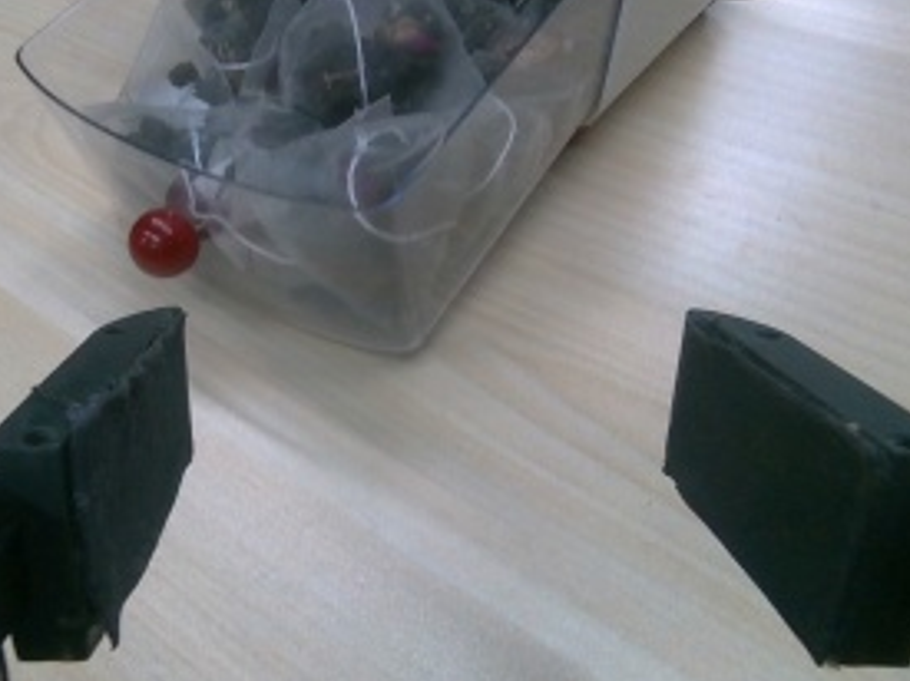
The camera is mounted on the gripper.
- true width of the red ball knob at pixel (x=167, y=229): 1.6 centimeters
